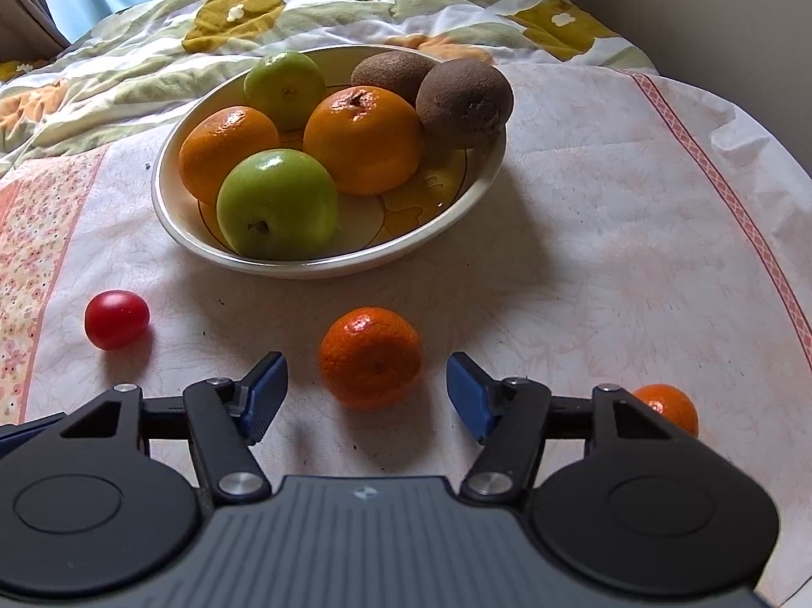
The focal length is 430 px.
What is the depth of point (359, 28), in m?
0.69
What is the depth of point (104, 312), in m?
0.18
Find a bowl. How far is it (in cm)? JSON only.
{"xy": [378, 230], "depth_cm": 21.3}
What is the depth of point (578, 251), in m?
0.20
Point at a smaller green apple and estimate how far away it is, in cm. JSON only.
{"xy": [277, 209], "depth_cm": 17.3}
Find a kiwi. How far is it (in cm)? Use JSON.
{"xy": [466, 99], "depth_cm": 18.2}
